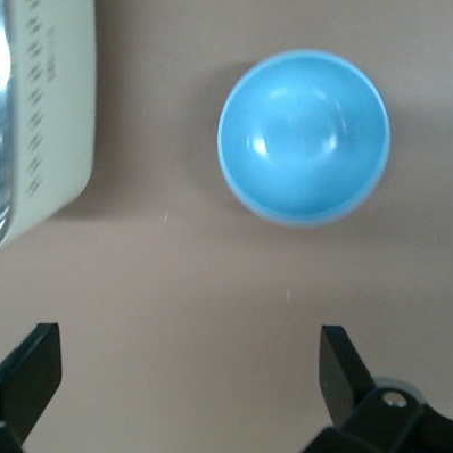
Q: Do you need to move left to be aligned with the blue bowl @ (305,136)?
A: no
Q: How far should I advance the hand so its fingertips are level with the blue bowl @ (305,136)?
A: 22.4 centimetres from the fingertips.
